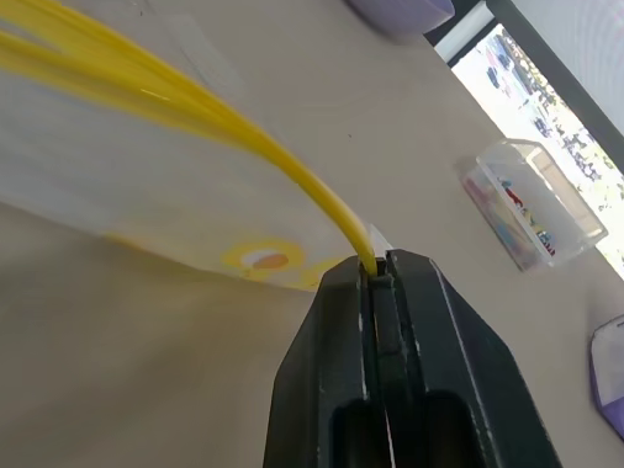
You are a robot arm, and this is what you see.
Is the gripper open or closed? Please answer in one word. Closed
From where this photo was taken, how far away is the point at (37, 282) in cm? That's 12 cm.
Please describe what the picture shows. A black gripper holds the yellow edge of a translucent plastic item with a yellow and white pattern above a plain surface, with a clear plastic container and purple objects nearby.
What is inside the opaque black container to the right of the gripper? The container to the right of the gripper is clear, not opaque black, and it has small colorful items or markings.
Check whether the point at (153, 272) lies at a greater depth than the spot at (534, 200). (Y/N) N
